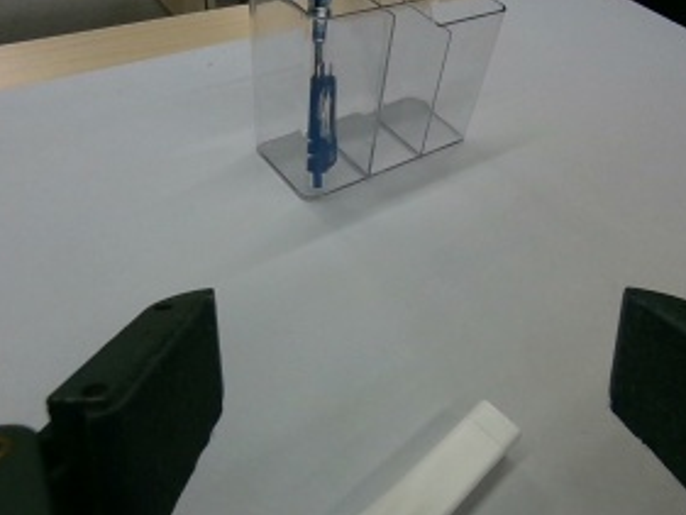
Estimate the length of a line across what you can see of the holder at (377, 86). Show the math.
True size ≈ 13.3 cm
Edge pixels: (255, 93), (479, 93)
Size in the image = 479 - 255 = 224 px
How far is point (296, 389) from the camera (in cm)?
21.9
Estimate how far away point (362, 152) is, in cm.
29.1
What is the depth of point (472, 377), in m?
0.234
